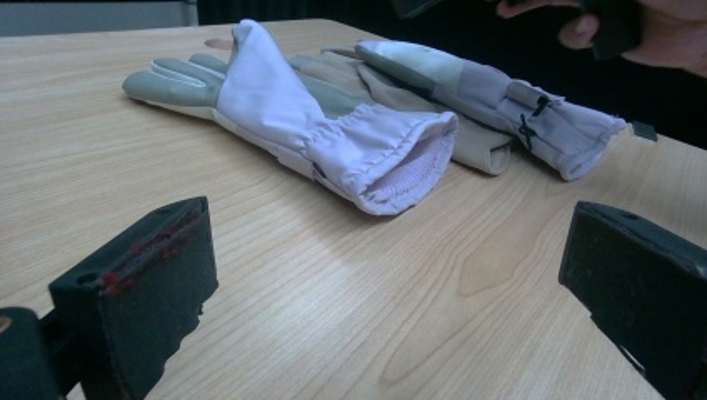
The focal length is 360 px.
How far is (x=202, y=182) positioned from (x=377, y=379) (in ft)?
0.478

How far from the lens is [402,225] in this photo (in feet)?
0.666

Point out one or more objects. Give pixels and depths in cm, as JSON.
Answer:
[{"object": "glove cuff", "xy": [392, 159], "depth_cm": 19.0}]

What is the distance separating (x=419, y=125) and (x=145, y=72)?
21.3cm

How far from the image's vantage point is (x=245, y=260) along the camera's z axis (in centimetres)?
16.7

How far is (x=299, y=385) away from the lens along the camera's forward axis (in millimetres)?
125

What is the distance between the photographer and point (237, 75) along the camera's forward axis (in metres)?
0.243

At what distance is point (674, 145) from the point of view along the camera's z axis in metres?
0.363

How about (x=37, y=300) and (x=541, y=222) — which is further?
(x=541, y=222)

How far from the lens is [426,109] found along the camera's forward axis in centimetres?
31.0

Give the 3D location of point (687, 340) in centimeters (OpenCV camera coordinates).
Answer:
(5.6, 2.4, 6.1)

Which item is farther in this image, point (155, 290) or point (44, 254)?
point (44, 254)

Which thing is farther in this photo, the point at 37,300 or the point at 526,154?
the point at 526,154

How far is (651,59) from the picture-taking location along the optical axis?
222mm

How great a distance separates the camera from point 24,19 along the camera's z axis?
654mm

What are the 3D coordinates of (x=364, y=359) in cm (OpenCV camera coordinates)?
(0.4, 6.0, 13.6)

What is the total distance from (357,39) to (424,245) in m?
0.447

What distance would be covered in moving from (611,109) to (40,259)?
1.753 feet
